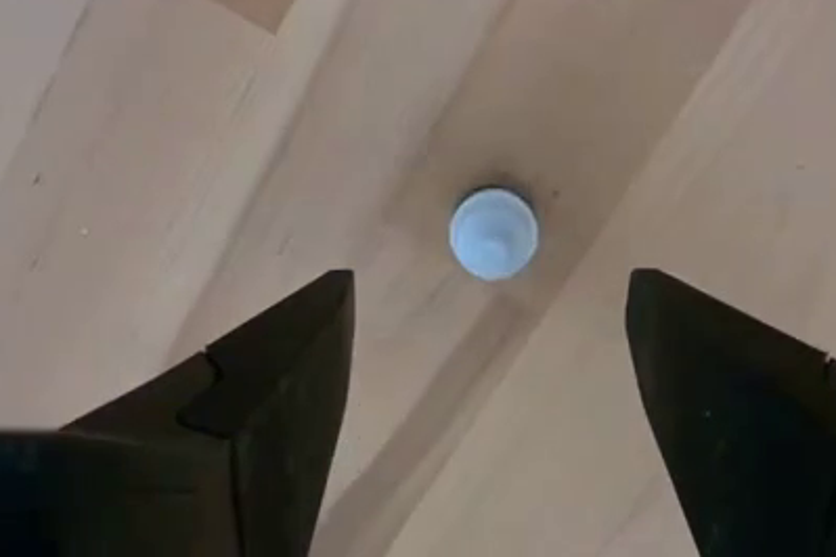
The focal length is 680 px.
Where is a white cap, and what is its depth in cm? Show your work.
Location: (493, 231)
Edge pixels: (494, 187), (494, 279)
Apparent size = 279 - 187 = 92 px
Actual size ≈ 2.1 cm
Distance from the camera = focal length * actual size / apparent size = 680 * 2.1 / 92 = 15.5 cm
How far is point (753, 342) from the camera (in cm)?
7.9
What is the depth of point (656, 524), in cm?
17.1
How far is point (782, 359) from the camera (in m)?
0.074
